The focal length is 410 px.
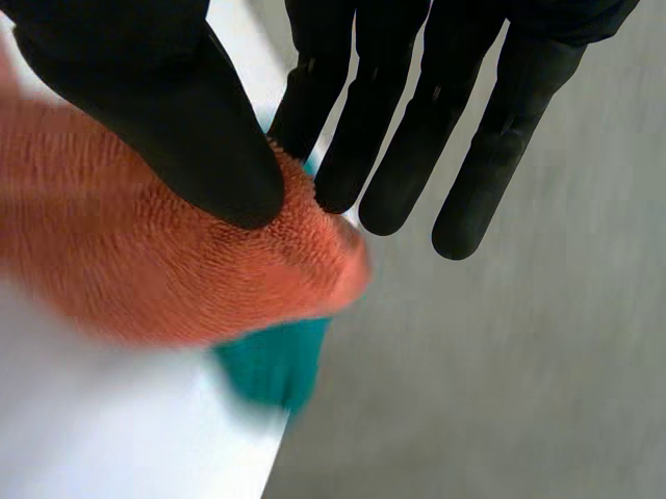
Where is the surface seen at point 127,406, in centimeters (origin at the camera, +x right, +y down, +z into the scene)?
(-9.6, 7.7, 19.4)

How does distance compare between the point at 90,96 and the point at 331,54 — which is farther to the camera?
the point at 331,54

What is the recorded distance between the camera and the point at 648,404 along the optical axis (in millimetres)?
704

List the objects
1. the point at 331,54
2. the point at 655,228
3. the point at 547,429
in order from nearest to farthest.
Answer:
the point at 331,54
the point at 655,228
the point at 547,429

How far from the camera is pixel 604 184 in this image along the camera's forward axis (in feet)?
1.832

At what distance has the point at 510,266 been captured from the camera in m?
0.642

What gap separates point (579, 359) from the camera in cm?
69.2

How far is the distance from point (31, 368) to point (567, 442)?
2.976 feet

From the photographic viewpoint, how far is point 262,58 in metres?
0.524

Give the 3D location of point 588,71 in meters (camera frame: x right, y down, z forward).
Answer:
(0.321, -0.217, 0.503)

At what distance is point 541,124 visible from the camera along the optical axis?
0.540 meters

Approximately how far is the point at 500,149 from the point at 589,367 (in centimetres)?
73.2

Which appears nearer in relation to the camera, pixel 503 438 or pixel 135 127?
pixel 135 127

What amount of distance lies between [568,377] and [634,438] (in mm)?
186

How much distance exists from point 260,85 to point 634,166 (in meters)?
0.498

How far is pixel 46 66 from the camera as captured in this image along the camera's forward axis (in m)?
0.066

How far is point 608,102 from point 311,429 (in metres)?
0.824

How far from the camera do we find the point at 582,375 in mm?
706

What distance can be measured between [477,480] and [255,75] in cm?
91.6

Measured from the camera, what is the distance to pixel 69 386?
0.571ft

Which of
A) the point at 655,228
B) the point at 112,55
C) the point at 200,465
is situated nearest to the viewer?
the point at 112,55

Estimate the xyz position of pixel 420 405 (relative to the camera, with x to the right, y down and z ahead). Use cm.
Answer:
(18.3, 32.0, 81.8)

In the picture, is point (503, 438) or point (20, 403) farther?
point (503, 438)
